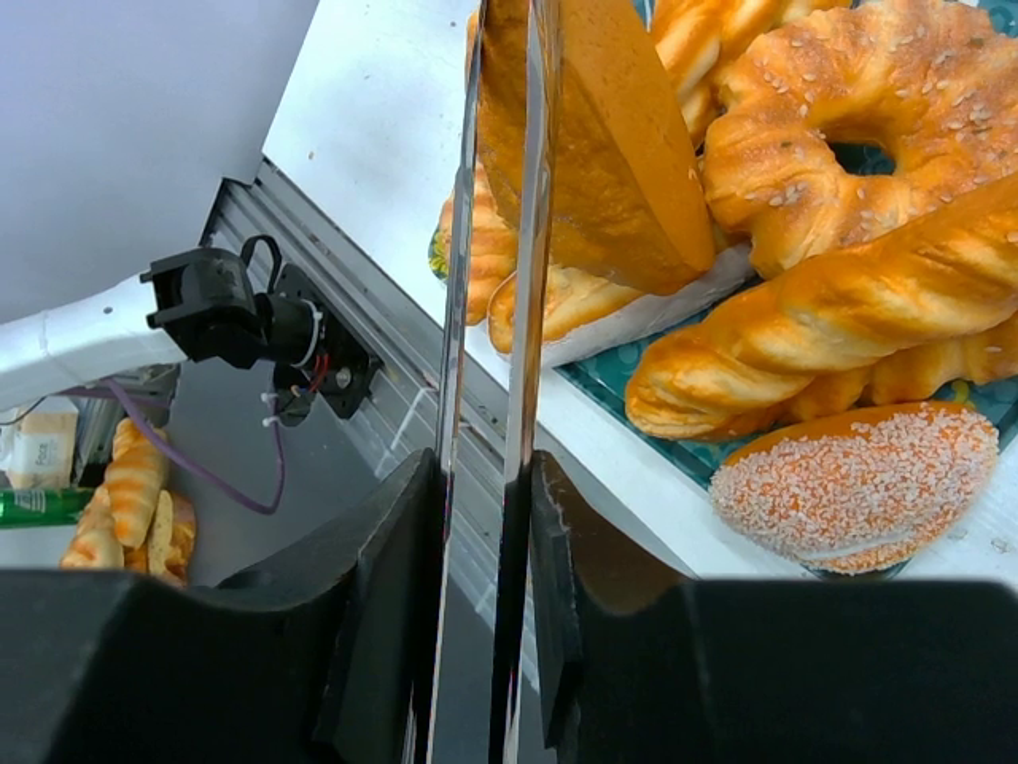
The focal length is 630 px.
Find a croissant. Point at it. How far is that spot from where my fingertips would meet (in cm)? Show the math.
Where the fingertips would meet: at (483, 460), depth ≈ 14.9 cm
Croissant: at (939, 279), depth ≈ 19.0 cm
Forward = object depth − fingertip depth = 19.0 − 14.9 = 4.1 cm
Right of the fingertips ≈ 13.9 cm
Down from the fingertips ≈ -5.1 cm
Distance = √(forward² + right² + down²) = √(4.1² + 13.9² + (-5.1)²) = 15.4 cm
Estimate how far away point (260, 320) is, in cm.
53.4
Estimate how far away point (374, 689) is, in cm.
7.8
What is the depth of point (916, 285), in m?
0.194
